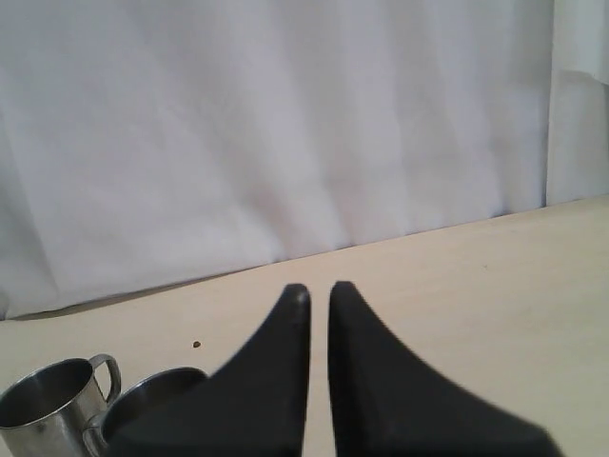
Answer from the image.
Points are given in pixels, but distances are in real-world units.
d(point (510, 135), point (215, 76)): 0.42 meters
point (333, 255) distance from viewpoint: 0.71 meters
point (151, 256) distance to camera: 0.71 meters
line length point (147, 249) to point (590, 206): 0.65 meters
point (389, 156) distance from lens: 0.66 meters
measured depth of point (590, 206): 0.69 meters
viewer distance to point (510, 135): 0.67 meters
